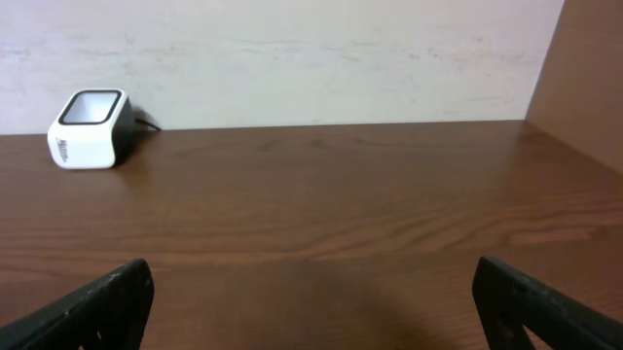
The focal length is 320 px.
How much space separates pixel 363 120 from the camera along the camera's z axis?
616 mm

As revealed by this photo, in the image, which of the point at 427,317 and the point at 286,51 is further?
the point at 286,51

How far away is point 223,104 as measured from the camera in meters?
0.575

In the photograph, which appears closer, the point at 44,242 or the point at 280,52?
the point at 44,242

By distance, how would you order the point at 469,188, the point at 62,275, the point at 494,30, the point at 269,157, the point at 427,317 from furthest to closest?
1. the point at 494,30
2. the point at 269,157
3. the point at 469,188
4. the point at 62,275
5. the point at 427,317

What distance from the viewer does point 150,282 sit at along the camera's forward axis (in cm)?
9.4

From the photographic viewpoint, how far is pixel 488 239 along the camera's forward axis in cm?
34.1

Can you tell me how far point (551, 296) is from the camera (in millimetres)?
69

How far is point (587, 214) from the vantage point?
1.250 ft

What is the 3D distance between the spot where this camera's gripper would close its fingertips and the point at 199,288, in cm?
22.5

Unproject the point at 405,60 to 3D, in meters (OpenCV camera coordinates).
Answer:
(0.174, -0.203, 0.566)

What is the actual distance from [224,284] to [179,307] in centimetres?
4.1

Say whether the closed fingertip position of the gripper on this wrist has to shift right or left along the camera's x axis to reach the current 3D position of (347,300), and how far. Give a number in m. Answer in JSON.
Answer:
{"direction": "right", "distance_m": 0.034}

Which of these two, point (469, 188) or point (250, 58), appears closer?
point (469, 188)

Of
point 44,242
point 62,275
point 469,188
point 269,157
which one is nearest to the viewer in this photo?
point 62,275

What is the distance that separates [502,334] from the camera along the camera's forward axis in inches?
3.28

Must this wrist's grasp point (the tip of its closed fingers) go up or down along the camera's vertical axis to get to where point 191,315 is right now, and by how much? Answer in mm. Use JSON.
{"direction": "down", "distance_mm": 83}

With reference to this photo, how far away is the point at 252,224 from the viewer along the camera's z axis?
0.362 meters

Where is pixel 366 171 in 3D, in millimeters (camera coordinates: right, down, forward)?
(84, -3, 462)

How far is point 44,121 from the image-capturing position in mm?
560

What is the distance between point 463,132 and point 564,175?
0.173 m

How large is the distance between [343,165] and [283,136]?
0.141 m

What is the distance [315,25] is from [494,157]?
0.361 meters

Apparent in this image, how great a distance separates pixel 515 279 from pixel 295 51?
20.66 inches

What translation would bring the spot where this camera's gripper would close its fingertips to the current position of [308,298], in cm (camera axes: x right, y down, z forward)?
(0.0, 7.5, 18.1)

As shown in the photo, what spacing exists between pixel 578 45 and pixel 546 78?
0.074 m

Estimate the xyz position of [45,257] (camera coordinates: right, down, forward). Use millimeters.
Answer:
(-266, 84, 315)
